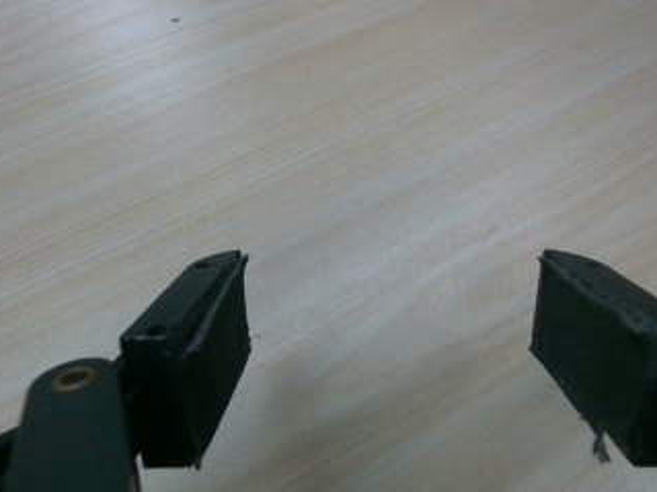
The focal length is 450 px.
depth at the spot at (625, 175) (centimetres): 15
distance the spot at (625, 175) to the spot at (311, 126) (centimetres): 11
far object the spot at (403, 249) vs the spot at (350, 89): spot at (350, 89)
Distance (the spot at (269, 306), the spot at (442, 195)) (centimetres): 7
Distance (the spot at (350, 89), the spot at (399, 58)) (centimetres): 3
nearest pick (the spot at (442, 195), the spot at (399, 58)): spot at (442, 195)
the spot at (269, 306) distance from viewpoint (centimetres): 13
